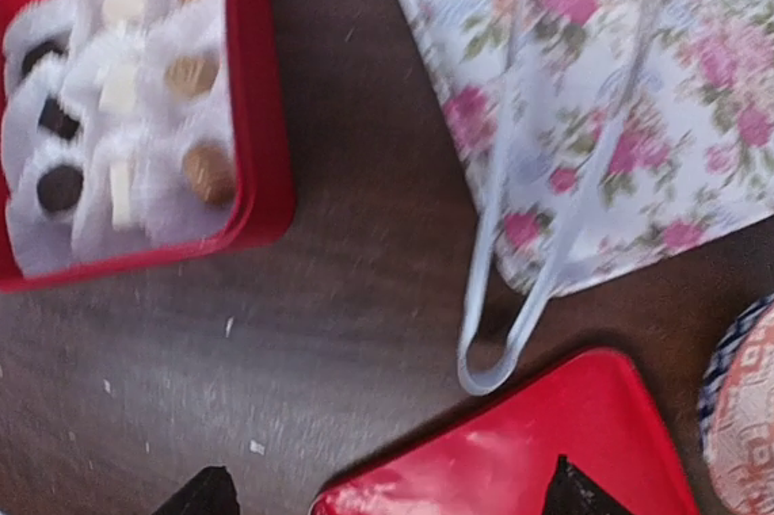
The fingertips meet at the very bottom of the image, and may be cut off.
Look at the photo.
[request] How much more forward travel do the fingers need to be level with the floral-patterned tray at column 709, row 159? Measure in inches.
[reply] Approx. 5.0 inches.
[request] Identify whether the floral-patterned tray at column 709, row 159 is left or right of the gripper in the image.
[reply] Right.
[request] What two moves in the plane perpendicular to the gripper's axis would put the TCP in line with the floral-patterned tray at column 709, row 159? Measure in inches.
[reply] 6.4 inches right and 2.1 inches up.
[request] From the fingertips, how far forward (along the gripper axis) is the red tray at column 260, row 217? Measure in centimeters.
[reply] Approx. 10.8 centimeters.
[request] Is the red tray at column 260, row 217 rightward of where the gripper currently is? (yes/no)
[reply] No.
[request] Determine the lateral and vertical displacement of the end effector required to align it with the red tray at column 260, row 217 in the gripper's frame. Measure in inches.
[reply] 2.0 inches left and 1.0 inches up.
